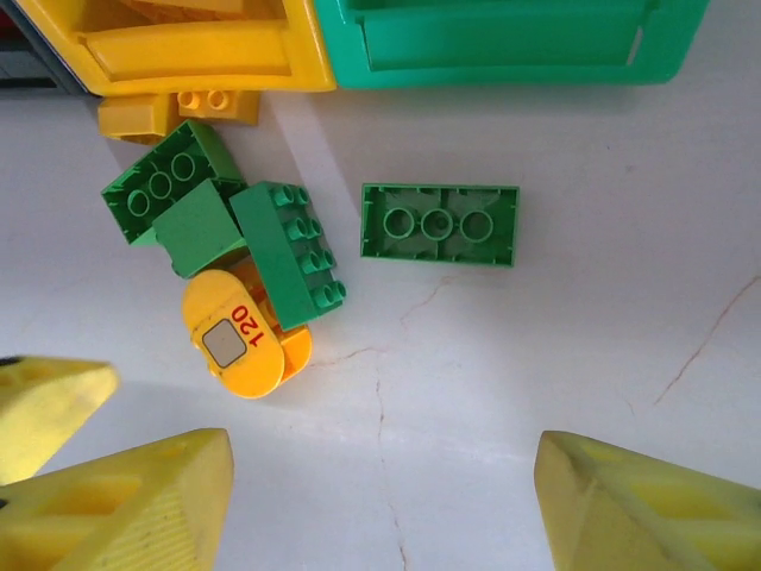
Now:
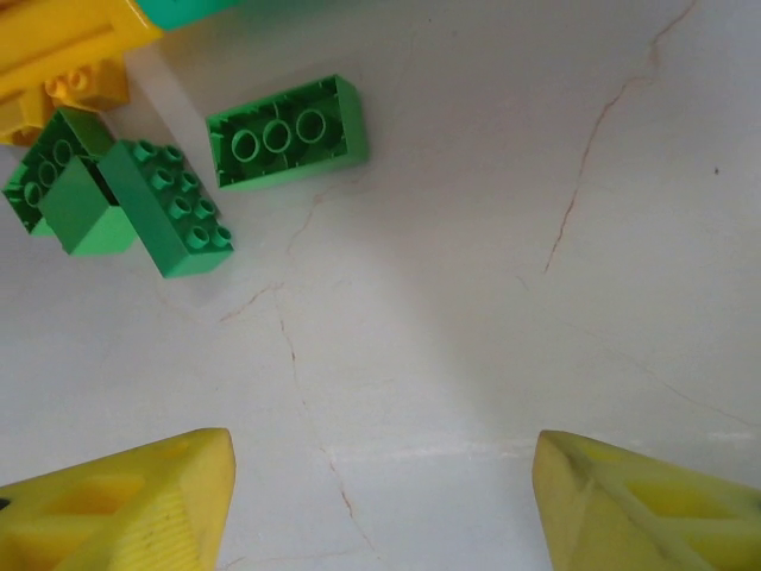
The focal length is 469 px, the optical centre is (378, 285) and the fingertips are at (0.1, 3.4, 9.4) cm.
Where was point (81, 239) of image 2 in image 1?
[196, 265]
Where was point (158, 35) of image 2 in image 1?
[331, 88]
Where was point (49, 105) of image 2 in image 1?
[174, 113]
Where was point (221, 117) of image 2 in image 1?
[377, 185]
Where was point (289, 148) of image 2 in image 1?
[447, 239]
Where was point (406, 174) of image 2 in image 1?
[545, 285]
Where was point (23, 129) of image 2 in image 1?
[145, 134]
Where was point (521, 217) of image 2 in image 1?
[646, 351]
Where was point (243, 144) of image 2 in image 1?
[396, 220]
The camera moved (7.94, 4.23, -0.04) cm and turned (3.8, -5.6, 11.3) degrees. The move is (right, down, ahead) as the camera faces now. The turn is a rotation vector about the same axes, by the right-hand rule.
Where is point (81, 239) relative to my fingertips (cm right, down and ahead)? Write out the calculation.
Same point in image 1: (196, 265)
Lens distortion: small
Corrected for the turn = (196, 265) rotated by (-3.8, 5.6, -11.3) degrees = (249, 327)
Shift in x = 249 - 81 = 168 px
Pixels from centre = 249 - 378 = -129 px
Depth = (focal length * move right - pixels from centre * move ahead) / shift = (469 * 7.94 - (-129) * (-0.04)) / 168 = (3723.86 - 5.16) / 168 = 3718.7 / 168 = 22.1 cm
Right of the camera ≈ -14.2 cm
Down from the camera ≈ -2.2 cm
Offset = (right, down, depth) - fingertips = (-14.2, -2.2, 22.1) - (0.1, 3.4, 9.4) = (-14.3, -5.6, 12.7) cm
Is that point where the fingertips would close? no
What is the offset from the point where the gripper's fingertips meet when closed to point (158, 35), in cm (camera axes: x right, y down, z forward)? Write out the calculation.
Same point in image 1: (331, 88)
Lens distortion: small
Corrected for the turn = (331, 88) rotated by (-3.8, 5.6, -11.3) degrees = (344, 133)
Shift in x = 344 - 158 = 186 px
Pixels from centre = 344 - 378 = -34 px
Depth = (focal length * move right - pixels from centre * move ahead) / shift = (469 * 7.94 - (-34) * (-0.04)) / 186 = (3723.86 - 1.36) / 186 = 3722.5 / 186 = 20.0 cm
Right of the camera ≈ -9.5 cm
Down from the camera ≈ -10.8 cm
Offset = (right, down, depth) - fingertips = (-9.5, -10.8, 20.0) - (0.1, 3.4, 9.4) = (-9.6, -14.2, 10.6) cm
Is that point where the fingertips would close? no
